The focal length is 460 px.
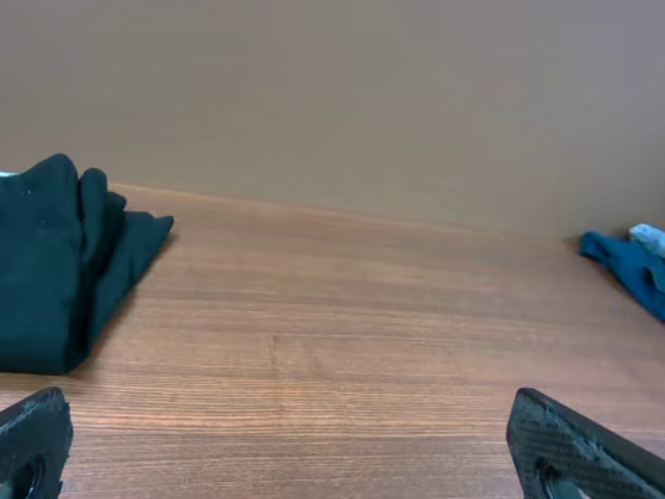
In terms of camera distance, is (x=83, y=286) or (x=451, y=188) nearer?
(x=83, y=286)

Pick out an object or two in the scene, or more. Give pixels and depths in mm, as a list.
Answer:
- plain wall (335,96): 573 mm

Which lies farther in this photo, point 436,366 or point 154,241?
point 154,241

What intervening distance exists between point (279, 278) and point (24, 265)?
9.06 inches

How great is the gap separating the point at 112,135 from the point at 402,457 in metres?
0.478

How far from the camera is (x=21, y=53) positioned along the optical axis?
0.467 metres

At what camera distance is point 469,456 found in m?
0.328

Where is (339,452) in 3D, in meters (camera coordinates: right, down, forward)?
(0.004, 0.134, 0.301)

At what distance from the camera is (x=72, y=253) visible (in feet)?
1.083

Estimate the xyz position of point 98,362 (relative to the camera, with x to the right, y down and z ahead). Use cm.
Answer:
(-16.7, 8.0, 31.0)

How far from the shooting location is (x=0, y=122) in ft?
1.630

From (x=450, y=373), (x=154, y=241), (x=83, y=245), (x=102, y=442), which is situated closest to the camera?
(x=102, y=442)

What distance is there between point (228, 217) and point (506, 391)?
0.357 m

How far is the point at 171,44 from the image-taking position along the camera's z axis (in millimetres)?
498

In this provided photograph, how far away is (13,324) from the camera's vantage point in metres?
0.267

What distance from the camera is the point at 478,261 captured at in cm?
62.7

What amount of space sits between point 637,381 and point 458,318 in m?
0.179

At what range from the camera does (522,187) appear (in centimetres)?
71.1
